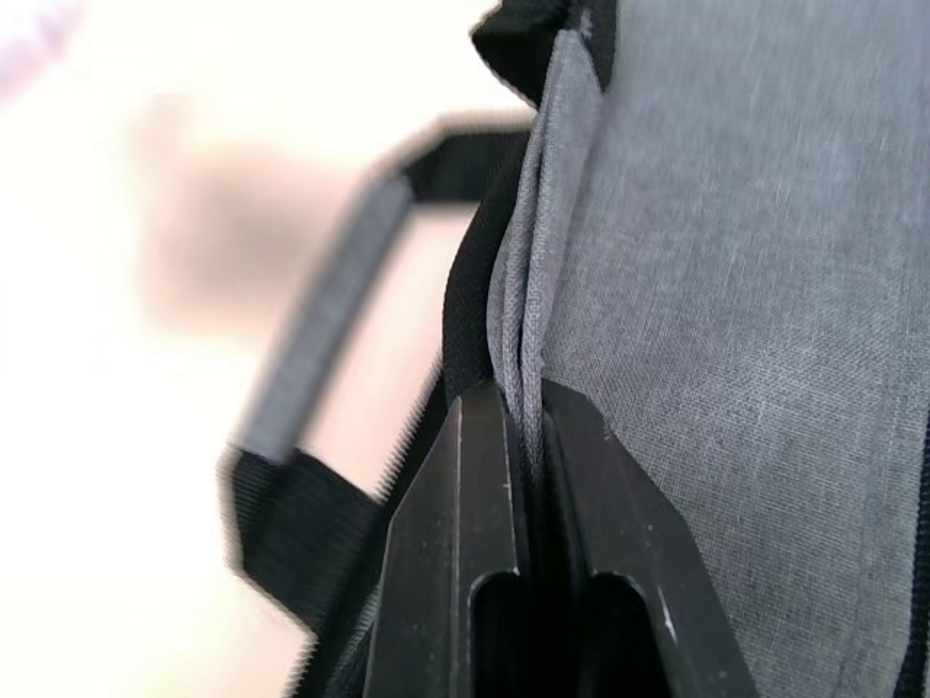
Not the length, the width: how wide is the grey fabric at pixel (288, 396), in cm? Digits only.
1.3
Can u tell how long the grey fabric at pixel (288, 396) is
I need it in cm. Digits only.
8.7
How far away does the grey fabric at pixel (288, 396) sit from the point where this was shot, in cm? Digits only.
15.0
